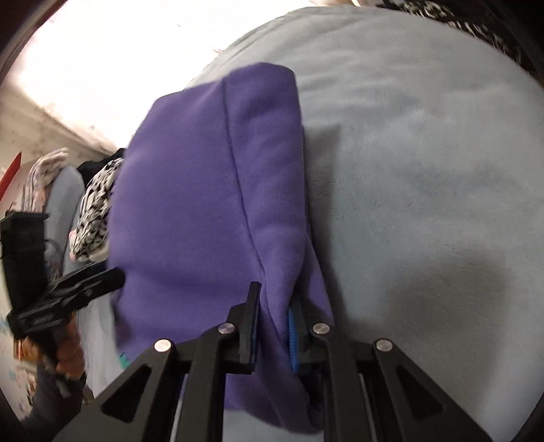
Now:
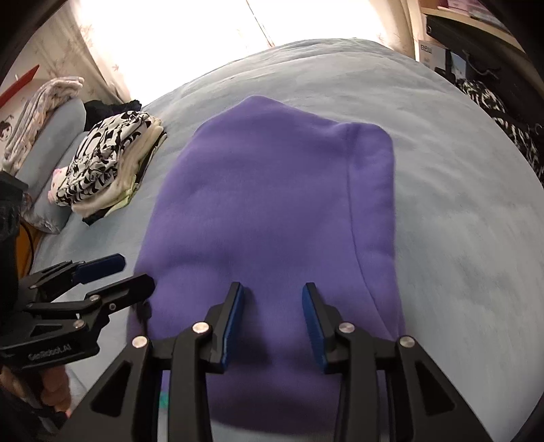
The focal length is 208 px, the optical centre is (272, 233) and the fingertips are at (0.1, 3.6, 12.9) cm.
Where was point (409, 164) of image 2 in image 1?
[331, 97]
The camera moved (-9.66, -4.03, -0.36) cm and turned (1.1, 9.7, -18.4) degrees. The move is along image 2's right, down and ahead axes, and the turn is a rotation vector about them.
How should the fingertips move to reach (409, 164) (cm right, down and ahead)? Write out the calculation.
Match in image 1: (331, 97)
Lens distortion: too large to triangulate
Estimated depth ≈ 21.4 cm
Right of the camera ≈ 17.6 cm
Down from the camera ≈ -8.8 cm
Offset = (right, down, depth) - fingertips = (17.6, -8.8, 21.4) - (0.1, 3.6, 12.9) = (17.5, -12.4, 8.5) cm
Between the fingers? no
